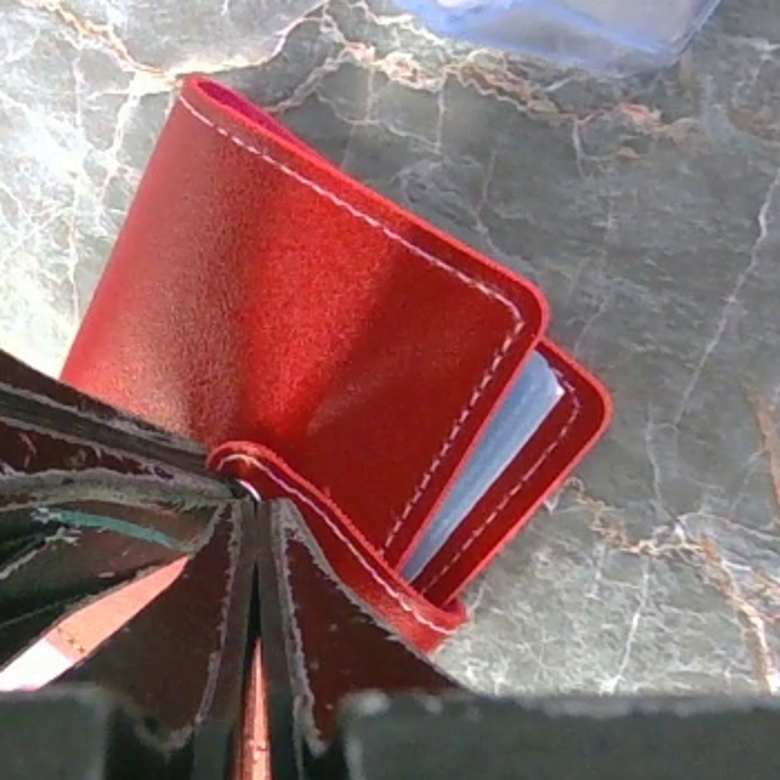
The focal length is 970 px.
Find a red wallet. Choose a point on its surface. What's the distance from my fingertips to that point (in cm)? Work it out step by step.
Where the fingertips would meet: at (259, 520), depth: about 14.9 cm
Red wallet: at (308, 333), depth: about 14.5 cm
Ahead = object depth - fingertip depth = 14.5 - 14.9 = -0.4 cm
Right of the fingertips: about 0.7 cm
Down from the fingertips: about -2.9 cm
Distance = sqrt(ahead^2 + right^2 + down^2) = sqrt((-0.4)^2 + 0.7^2 + (-2.9)^2) = 3.0 cm
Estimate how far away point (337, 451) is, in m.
0.146
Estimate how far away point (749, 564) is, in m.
0.130
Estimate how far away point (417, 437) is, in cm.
14.0
